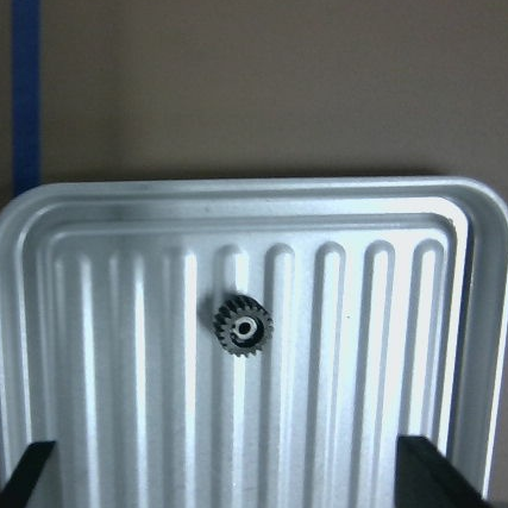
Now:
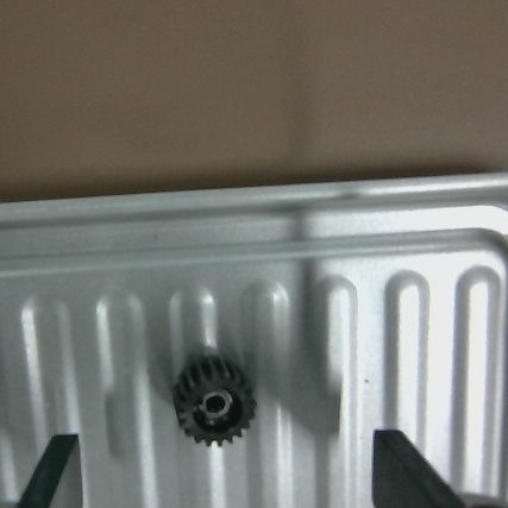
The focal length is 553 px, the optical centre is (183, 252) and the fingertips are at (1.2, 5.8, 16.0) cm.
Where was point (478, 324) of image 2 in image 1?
[427, 279]
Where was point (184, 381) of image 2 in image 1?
[224, 311]
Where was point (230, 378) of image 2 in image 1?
[257, 310]
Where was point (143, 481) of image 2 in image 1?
[186, 384]
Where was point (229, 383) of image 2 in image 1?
[256, 313]
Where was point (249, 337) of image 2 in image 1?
[268, 282]
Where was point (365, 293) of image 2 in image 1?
[351, 255]
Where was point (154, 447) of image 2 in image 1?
[195, 360]
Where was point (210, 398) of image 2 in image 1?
[242, 323]
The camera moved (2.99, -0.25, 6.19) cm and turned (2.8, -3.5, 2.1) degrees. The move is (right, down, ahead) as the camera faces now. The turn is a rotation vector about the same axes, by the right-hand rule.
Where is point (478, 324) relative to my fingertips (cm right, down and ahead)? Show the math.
In image 1: (427, 279)
Lens distortion: small
With the camera's turn undone = (427, 279) rotated by (-2.8, 3.5, -2.1) degrees = (471, 297)
Shift in y = 297 − 324 = -27 px
Pixels from centre = 297 − 252 = 45 px
Depth = (focal length × move down − pixels from centre × move ahead) / shift = (553 × (-0.25) − 45 × 6.19) / (-27) = (-138.25 − 278.55) / (-27) = -416.8 / (-27) = 15.4 cm
Right of the camera = (x − centre x) × depth / focal length = (478 − 183) × 15.4 / 553 = 8.2 cm
Down from the camera = (y − centre y) × depth / focal length = (324 − 252) × 15.4 / 553 = 2.0 cm
From the fingertips = (right, down, depth) − fingertips = (8.2, 2.0, 15.4) − (1.2, 5.8, 16.0) = (7.0, -3.8, -0.6) cm
If I closed now, would that point be between the fingertips? no
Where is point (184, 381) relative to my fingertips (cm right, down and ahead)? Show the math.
In image 1: (224, 311)
Lens distortion: small
With the camera's turn undone = (224, 311) rotated by (-2.8, 3.5, -2.1) degrees = (261, 337)
Shift in x = 261 − 184 = 77 px
Pixels from centre = 261 − 183 = 78 px
Depth = (focal length × move right − pixels from centre × move ahead) / shift = (553 × 2.99 − 78 × 6.19) / 77 = (1653.47 − 482.82) / 77 = 1170.65 / 77 = 15.2 cm
Right of the camera = (x − centre x) × depth / focal length = (184 − 183) × 15.2 / 553 = 0.0 cm
Down from the camera = (y − centre y) × depth / focal length = (381 − 252) × 15.2 / 553 = 3.5 cm
From the fingertips = (right, down, depth) − fingertips = (0.0, 3.5, 15.2) − (1.2, 5.8, 16.0) = (-1.2, -2.3, -0.8) cm
If I closed now, would that point be between the fingertips? no
